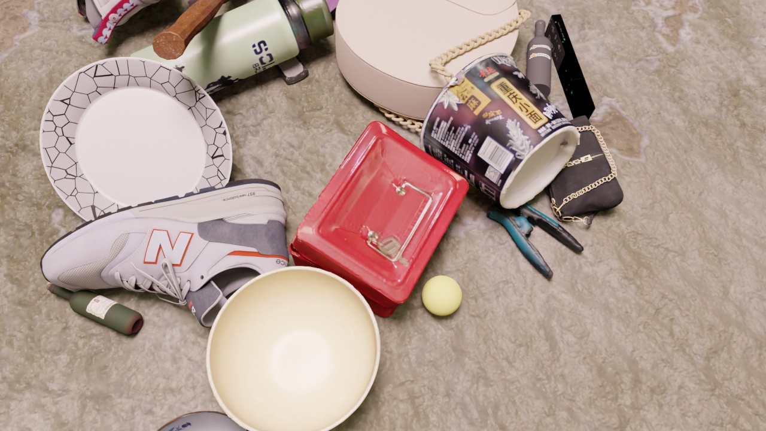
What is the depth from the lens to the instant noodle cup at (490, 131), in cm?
56.9
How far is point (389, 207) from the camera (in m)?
0.508
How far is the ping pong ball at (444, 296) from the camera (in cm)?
55.1
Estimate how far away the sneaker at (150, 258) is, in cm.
53.6
